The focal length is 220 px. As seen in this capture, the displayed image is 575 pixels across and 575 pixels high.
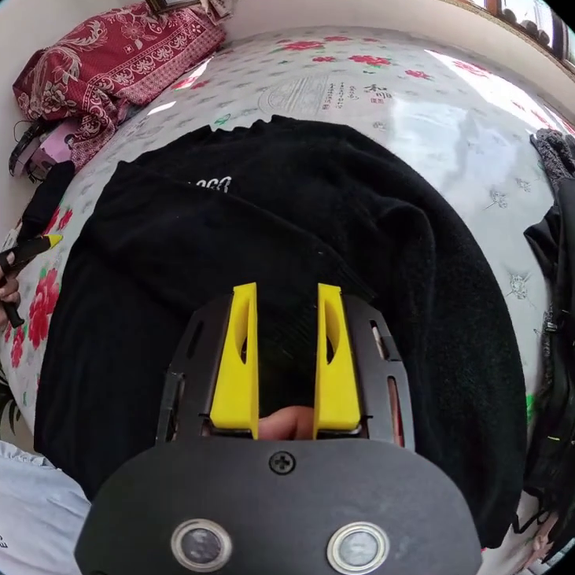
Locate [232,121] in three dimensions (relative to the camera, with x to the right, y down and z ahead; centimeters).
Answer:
(-10.6, -33.4, 36.1)

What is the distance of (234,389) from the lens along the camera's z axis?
6.7 cm

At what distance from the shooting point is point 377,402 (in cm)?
6.3

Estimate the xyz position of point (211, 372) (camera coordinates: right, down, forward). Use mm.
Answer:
(-27, 30, 71)

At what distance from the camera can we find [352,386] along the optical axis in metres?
0.068

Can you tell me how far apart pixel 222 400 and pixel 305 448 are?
0.103 feet

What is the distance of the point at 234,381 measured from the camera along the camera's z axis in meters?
0.069

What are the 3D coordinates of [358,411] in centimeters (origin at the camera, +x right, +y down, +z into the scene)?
(2.3, 3.9, 6.1)

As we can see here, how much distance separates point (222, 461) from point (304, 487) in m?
0.021

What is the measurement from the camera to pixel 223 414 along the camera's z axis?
0.195ft

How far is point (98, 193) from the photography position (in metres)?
0.407

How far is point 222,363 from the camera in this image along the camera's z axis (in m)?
0.075

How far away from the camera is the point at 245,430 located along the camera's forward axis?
5.8 cm

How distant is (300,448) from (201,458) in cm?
2.5

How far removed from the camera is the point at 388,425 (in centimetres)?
5.6
